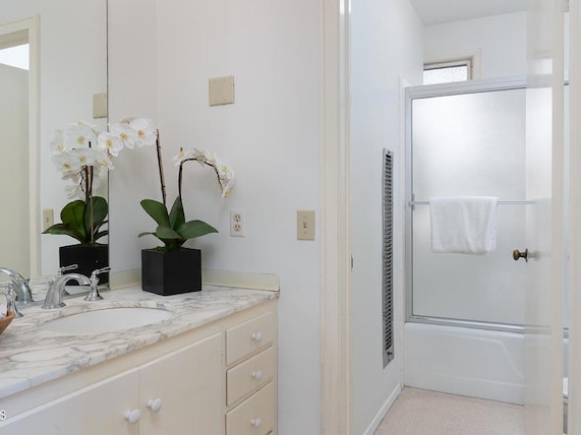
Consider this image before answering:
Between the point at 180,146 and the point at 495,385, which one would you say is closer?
the point at 180,146

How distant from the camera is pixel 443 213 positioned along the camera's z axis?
2.95 metres

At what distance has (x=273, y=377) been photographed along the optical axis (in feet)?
5.50

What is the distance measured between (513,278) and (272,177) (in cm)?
205

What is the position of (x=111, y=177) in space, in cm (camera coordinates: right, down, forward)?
(-70, -16, 173)

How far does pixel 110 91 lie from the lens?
67.5 inches

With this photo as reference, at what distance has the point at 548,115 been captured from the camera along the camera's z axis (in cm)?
124

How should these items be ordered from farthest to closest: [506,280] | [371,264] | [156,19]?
[506,280]
[371,264]
[156,19]

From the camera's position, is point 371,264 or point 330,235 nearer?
point 330,235

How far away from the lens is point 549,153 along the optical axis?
1.26 metres

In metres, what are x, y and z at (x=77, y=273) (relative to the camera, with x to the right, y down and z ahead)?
(-0.77, 0.20, 1.60)

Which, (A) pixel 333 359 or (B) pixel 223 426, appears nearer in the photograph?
(B) pixel 223 426

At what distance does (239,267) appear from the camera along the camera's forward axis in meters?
1.78

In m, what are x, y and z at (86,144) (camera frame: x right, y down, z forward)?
(-0.73, -0.26, 1.58)

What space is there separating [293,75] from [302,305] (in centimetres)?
87

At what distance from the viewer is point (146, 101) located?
6.15ft

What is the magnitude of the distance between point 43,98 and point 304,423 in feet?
4.83

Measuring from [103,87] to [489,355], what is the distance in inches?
101

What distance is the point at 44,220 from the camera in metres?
1.49

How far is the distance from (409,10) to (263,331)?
265cm

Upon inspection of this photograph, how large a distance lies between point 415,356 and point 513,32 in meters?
2.67

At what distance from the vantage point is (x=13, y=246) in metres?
1.39

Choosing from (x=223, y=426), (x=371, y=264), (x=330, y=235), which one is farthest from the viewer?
(x=371, y=264)
